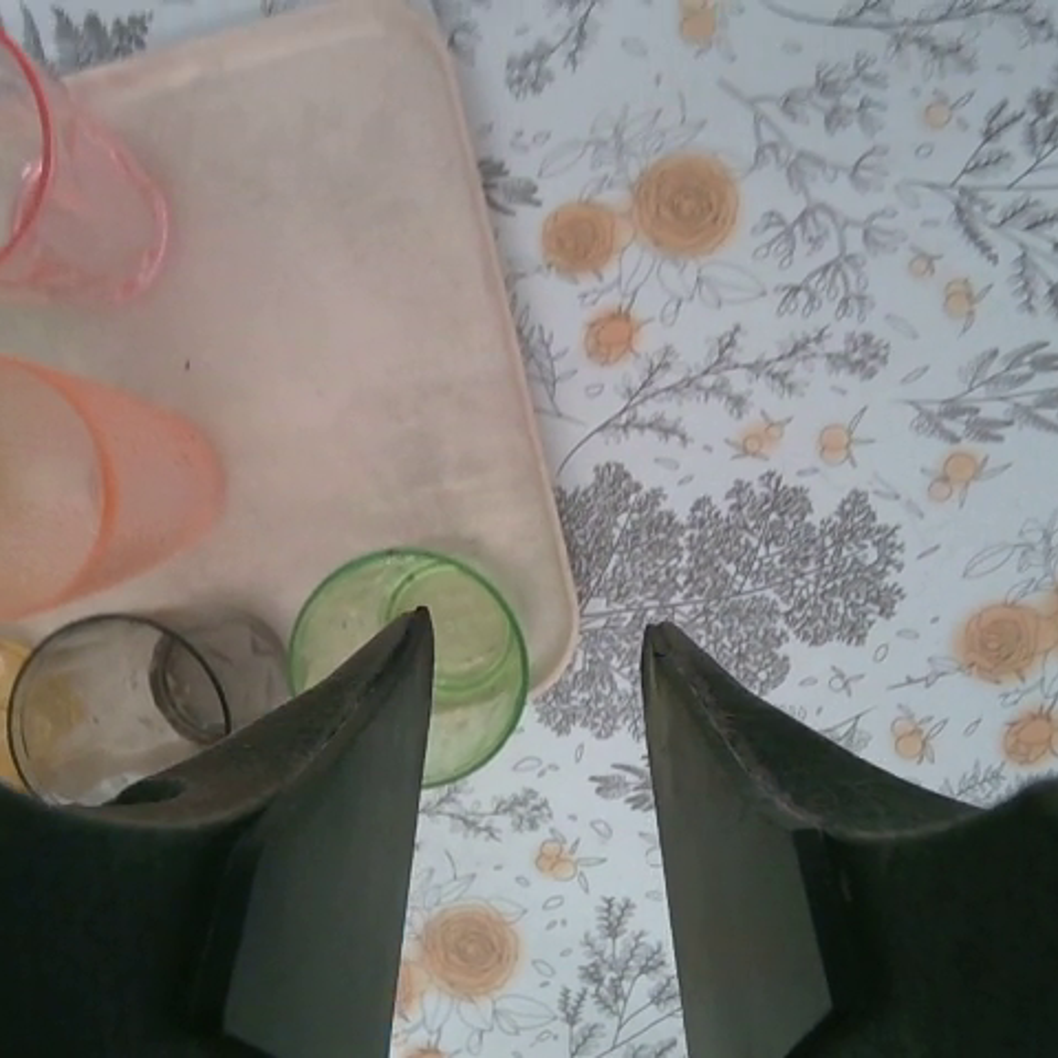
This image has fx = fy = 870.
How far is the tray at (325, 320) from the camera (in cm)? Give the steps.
Physical span ≈ 22.4 cm
Edges: (163, 52), (290, 620)
Span in the image = √((290 - 163)² + (620 - 52)²) = 582 px
Distance from the camera = focal length · physical span / span in the image = 870 · 22.4 / 582 = 33.5 cm
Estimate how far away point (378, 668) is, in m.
0.114
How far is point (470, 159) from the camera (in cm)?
32.0
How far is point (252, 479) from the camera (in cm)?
33.8
